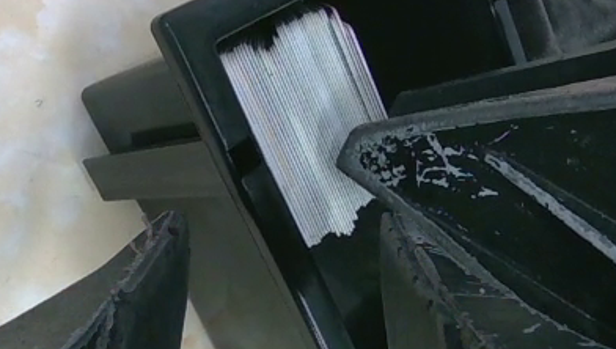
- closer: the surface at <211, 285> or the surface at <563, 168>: The surface at <563, 168>
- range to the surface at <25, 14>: 19.5 centimetres
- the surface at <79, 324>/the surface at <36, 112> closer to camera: The surface at <79, 324>
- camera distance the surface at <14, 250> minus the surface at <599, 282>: 4.4 centimetres
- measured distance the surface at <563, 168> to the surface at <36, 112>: 14.4 centimetres
